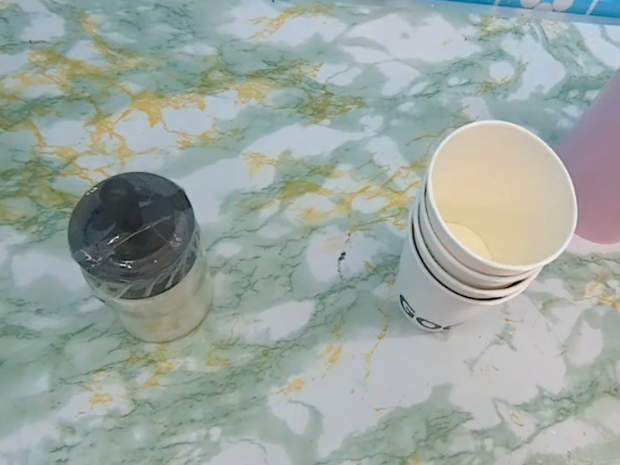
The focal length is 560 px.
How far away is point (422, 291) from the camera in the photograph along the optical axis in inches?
13.94

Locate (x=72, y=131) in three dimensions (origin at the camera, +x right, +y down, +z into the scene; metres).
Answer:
(-0.175, -0.075, 0.475)

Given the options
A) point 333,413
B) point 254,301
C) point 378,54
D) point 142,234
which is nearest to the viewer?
point 142,234

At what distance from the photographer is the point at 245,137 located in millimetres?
484

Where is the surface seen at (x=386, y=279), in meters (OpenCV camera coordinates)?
(0.064, 0.034, 0.442)

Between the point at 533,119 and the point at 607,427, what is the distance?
27.1 cm

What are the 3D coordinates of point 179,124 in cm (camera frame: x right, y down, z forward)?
(-10.0, -8.4, 48.4)

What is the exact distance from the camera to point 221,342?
1.375 feet

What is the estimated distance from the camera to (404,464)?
39.2cm

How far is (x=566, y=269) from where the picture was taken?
0.46 m

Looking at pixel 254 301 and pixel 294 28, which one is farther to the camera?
pixel 294 28

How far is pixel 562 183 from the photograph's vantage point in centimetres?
30.2

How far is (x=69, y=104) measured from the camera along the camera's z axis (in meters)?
0.48

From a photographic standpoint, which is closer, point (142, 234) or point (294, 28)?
point (142, 234)

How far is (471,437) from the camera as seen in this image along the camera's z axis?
399 millimetres

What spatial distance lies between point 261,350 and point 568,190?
238 mm

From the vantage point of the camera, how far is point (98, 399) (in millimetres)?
402

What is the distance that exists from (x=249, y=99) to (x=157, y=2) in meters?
0.12

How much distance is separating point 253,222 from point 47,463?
191 millimetres

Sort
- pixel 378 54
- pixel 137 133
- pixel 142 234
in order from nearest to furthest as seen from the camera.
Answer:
pixel 142 234 < pixel 137 133 < pixel 378 54

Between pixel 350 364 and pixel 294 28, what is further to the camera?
pixel 294 28

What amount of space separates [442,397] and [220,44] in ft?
1.12

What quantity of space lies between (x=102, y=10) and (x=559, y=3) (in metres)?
0.47
